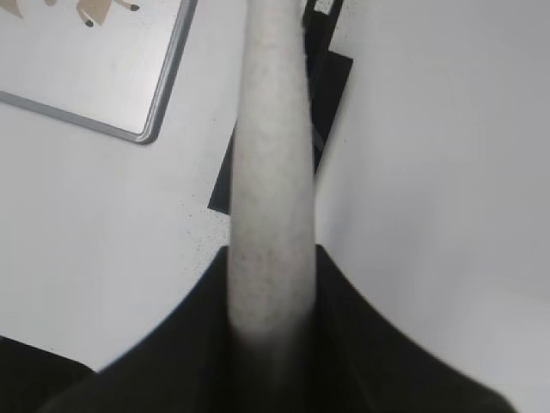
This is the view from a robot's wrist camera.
**Note to self: check how much farther pixel [177, 27] is from the camera than the knife at pixel [271, 172]. Use centimetres.**
Around 26.7 cm, I think.

**Quick one: depth of pixel [302, 237]? Use centimetres.**
Maybe 8.4 cm.

**How far is pixel [106, 309] from me, looking through this camera? Use centimetres.**
Maybe 36.4 cm.

**How far does the camera sit from pixel [458, 367]? Use centimetres.**
Somewhere near 37.9 cm.

**What's the as-the-crow-flies distance from the knife at pixel [271, 172] to pixel [458, 367]? Use centimetres.**
About 37.5 cm apart.

